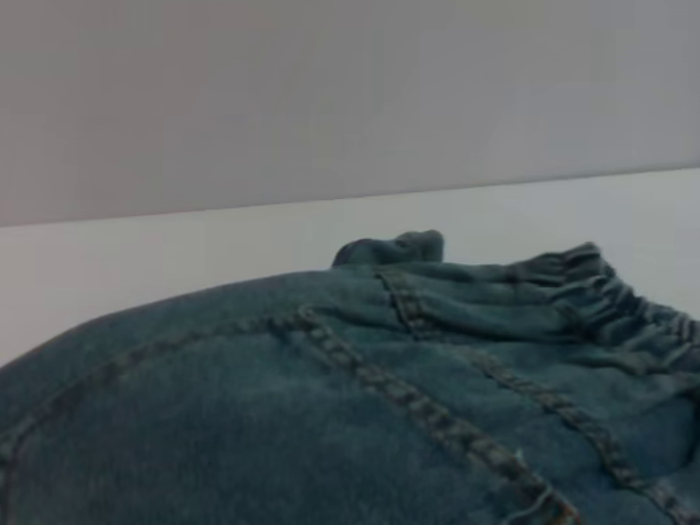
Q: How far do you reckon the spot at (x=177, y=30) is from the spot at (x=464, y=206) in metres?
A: roughly 0.232 m
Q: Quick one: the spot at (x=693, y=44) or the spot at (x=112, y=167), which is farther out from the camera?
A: I'd go with the spot at (x=693, y=44).
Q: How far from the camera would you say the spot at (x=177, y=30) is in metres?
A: Approximately 0.409 m.
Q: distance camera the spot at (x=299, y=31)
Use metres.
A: It's about 0.450 m away.
